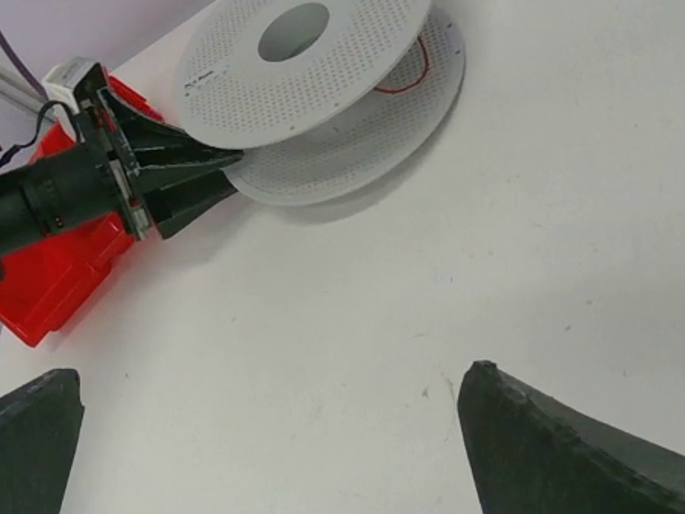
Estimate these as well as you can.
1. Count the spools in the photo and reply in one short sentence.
There is one spool.
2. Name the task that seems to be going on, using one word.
Grasping
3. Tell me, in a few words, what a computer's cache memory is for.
Quick access to frequently used data
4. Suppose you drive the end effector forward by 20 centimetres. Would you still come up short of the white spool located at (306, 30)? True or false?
true
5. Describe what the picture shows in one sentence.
A black robotic gripper is at the edge of a white spool with a bit of red strand on it, with a red plastic bin behind the gripper and another gripper's dark fingers in the foreground, all over a white surface.
